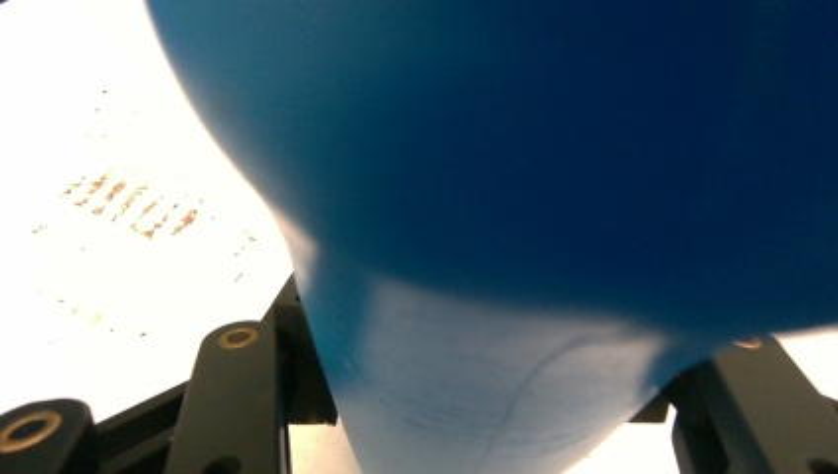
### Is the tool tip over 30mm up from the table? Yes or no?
Yes.

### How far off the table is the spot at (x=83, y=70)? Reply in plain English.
Relative to the table, the height of the spot at (x=83, y=70) is 0mm.

